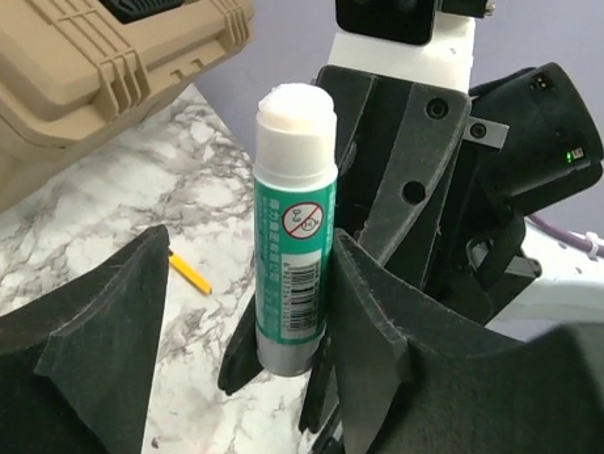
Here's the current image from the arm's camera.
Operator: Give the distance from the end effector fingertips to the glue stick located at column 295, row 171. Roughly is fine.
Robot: 5 cm.
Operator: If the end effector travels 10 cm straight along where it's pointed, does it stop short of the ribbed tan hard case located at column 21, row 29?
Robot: Yes.
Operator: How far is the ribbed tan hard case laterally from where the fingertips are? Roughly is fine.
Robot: 18 cm to the left.
